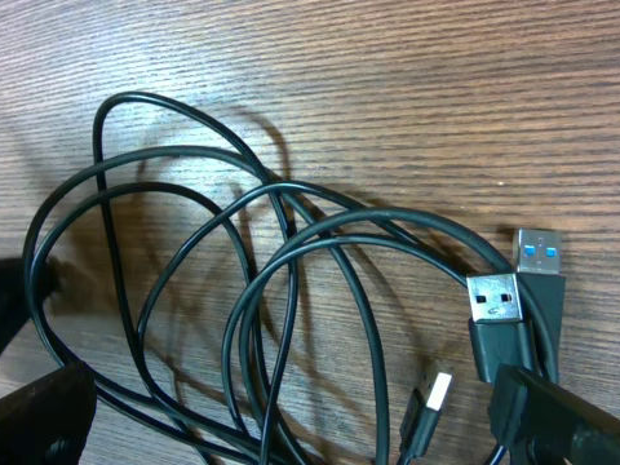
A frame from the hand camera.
- In terms of distance to the camera, which is greater: pixel (487, 348) or pixel (158, 65)?
= pixel (158, 65)
- please estimate depth for pixel (585, 115)
[centimeters]
= 11.9
- How far away does pixel (56, 80) sit from the point where this was shot in centimeters?
= 18.5
- Checking: how far is pixel (523, 287) from my camera right now in centimeters?
= 11.1
- How far apart are pixel (585, 115) and pixel (48, 278) in real space, point to point in centimeters?
= 22.8
- Please compute the straight-line distance between pixel (158, 65) and pixel (364, 428). [centimeters]
= 16.1
- In terms of distance to the camera, which is greater: pixel (48, 278) or pixel (364, 428)?
= pixel (48, 278)
